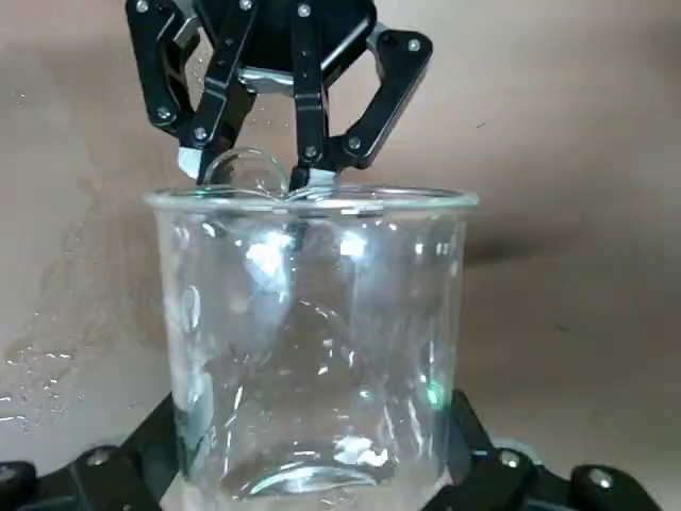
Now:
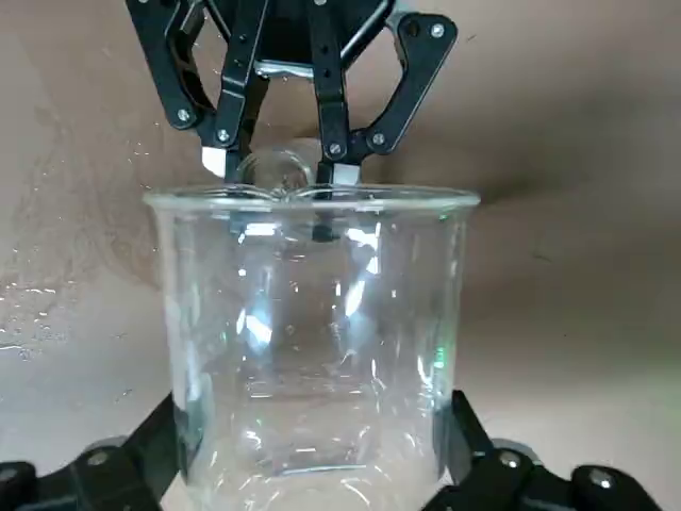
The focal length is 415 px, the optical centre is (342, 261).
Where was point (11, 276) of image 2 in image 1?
[27, 340]
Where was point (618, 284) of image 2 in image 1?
[641, 357]
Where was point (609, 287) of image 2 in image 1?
[632, 360]
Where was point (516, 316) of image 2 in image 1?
[541, 390]
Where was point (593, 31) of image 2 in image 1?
[586, 122]
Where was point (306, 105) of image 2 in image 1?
hidden
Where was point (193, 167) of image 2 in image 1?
hidden
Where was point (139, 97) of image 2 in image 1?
[176, 170]
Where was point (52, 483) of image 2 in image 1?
on the gripper
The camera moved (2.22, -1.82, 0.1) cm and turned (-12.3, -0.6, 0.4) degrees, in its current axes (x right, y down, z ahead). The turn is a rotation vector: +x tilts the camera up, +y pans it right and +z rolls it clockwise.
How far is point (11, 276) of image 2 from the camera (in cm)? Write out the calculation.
Match in image 1: (27, 340)
Lens distortion: small
Without the rotation = (27, 340) rotated by (12.3, 0.6, -0.4) degrees = (40, 252)
Parallax in x = 40 − 11 = 29 px
Pixels from centre = 40 − 342 = -302 px
Depth = (focal length × move right − pixels from centre × move ahead) / parallax = (415 × 2.22 − (-302) × 0.1) / 29 = (921.3 − (-30.2)) / 29 = 951.5 / 29 = 32.8 cm
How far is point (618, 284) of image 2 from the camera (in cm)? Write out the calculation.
Match in image 1: (641, 357)
Lens distortion: small
Without the rotation = (641, 357) rotated by (12.3, 0.6, -0.4) degrees = (640, 265)
Parallax in x = 640 − 618 = 22 px
Pixels from centre = 640 − 342 = 298 px
Depth = (focal length × move right − pixels from centre × move ahead) / parallax = (415 × 2.22 − 298 × 0.1) / 22 = (921.3 − 29.8) / 22 = 891.5 / 22 = 40.5 cm
